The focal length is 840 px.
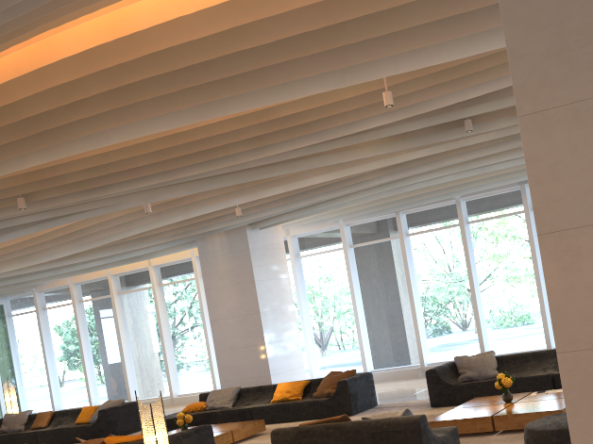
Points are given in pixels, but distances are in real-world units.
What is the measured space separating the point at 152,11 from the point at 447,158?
6.55 m

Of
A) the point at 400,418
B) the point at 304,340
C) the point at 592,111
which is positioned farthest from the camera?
the point at 304,340

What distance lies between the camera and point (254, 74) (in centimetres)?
720

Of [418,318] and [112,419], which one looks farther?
[418,318]

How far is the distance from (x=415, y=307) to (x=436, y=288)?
603mm

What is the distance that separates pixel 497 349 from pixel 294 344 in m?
4.16

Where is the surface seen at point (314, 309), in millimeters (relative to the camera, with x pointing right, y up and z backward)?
(412, -1977, -18861)

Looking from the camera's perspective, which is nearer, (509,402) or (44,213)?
(509,402)

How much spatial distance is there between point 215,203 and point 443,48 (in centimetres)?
677

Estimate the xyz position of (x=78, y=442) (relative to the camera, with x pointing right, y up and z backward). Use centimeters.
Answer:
(-403, -411, -1575)

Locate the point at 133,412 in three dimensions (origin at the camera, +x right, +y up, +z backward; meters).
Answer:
(-3.06, -3.60, -15.94)

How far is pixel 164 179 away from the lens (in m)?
10.2

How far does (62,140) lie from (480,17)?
12.9 ft

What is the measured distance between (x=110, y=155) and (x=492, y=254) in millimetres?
9106

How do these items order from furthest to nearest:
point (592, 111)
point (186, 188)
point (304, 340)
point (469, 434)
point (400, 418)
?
point (304, 340) > point (186, 188) > point (469, 434) > point (400, 418) > point (592, 111)

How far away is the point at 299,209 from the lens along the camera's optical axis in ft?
50.6

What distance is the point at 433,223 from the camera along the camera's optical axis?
17.3 meters

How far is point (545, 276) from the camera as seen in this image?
13.9ft

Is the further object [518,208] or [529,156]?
[518,208]

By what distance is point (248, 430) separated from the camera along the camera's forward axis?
12.1 m

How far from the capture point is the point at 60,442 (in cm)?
1598

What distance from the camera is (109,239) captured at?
15244mm

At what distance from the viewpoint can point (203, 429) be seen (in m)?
9.69
